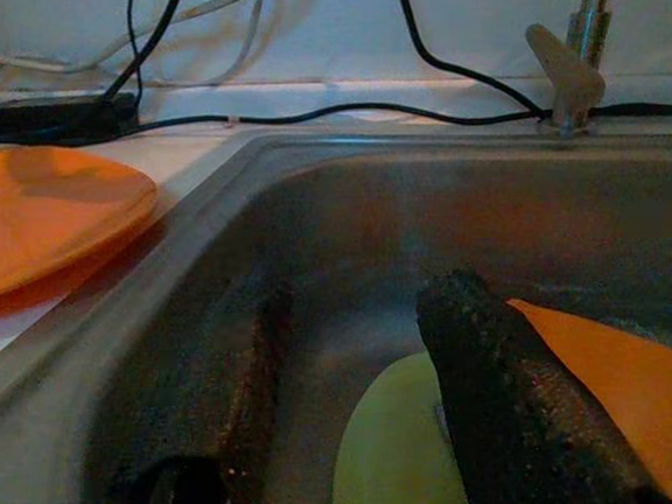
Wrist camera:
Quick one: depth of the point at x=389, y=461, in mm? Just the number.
303
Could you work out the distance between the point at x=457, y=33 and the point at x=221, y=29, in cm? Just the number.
21.7
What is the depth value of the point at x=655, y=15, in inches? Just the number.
15.4
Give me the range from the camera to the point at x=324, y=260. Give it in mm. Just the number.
367
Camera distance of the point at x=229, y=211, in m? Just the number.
0.270
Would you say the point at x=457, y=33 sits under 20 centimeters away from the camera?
No.
